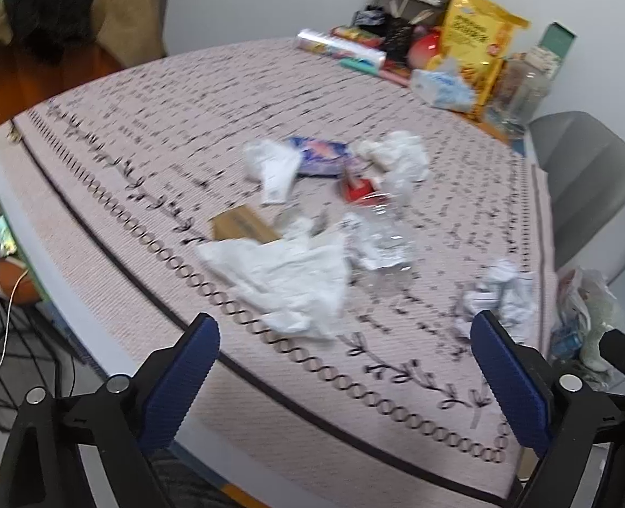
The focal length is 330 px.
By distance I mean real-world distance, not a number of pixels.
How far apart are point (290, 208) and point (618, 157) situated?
0.954m

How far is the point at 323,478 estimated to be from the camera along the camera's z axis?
0.158 metres

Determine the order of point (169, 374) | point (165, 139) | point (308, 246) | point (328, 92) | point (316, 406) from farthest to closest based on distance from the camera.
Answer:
1. point (328, 92)
2. point (165, 139)
3. point (308, 246)
4. point (316, 406)
5. point (169, 374)

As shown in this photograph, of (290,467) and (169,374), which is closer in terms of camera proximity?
(169,374)

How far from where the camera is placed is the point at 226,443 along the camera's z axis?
0.160m

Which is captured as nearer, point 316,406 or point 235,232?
point 316,406

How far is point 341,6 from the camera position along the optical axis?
0.997 meters

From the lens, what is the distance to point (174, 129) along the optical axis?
336 millimetres

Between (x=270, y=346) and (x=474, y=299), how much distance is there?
15.5 centimetres

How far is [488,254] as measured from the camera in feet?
1.070

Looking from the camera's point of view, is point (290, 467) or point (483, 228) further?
point (483, 228)

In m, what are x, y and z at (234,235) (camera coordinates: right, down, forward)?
(-0.054, -0.012, 0.222)

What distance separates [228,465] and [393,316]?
159mm

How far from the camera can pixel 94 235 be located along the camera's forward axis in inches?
8.70

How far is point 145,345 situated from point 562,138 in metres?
1.171

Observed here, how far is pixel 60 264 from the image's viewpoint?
196 millimetres

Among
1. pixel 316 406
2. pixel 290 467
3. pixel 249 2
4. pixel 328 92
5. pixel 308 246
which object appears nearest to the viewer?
pixel 290 467

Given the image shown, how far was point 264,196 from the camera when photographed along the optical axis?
0.948ft

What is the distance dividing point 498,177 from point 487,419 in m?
0.406

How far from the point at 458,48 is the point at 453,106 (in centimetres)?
21.2

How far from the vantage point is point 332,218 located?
30.1 centimetres

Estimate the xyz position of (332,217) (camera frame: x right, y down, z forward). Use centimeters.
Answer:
(1.8, -3.3, 30.1)

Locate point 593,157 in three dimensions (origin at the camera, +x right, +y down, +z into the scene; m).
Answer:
(0.844, -0.275, 0.700)
